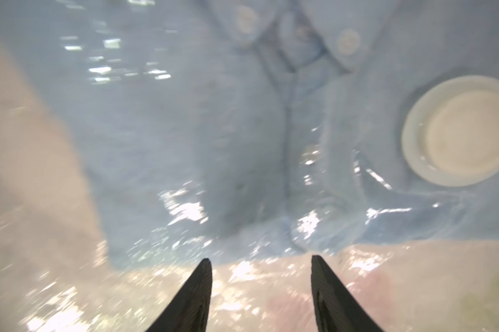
**Looking at the image, how far left or right of the fingertips is the round white valve cap at <463, 130>? Use m. A rough figure will do. Digits only. Positive means right.**
0.13

**How far must I push the gripper forward so the fingertips line up with the round white valve cap at <463, 130>? Use m. A rough figure will do. Digits only.**
0.06

**vertical distance from gripper axis to the round white valve cap at <463, 130> (tool frame)? Use m. A rough figure will do. Digits only. Count up as positive.**
0.05

